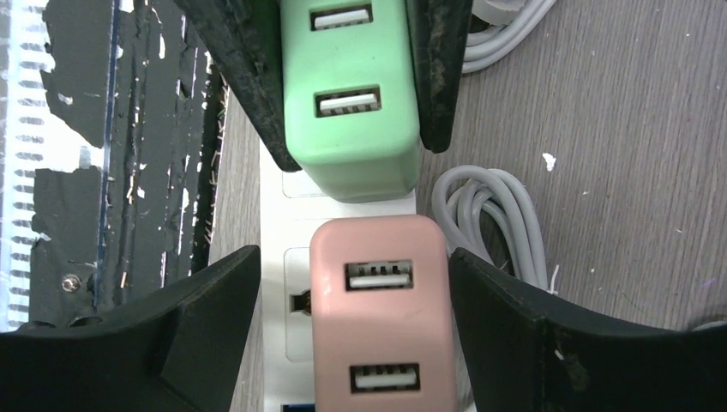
Range to the green plug? (Unit: inches) Digits only.
2.7
Work out how far left or right the white power strip near (296, 208) is from the claw. (Unit: inches) Digits only. Positive means right.
-0.6
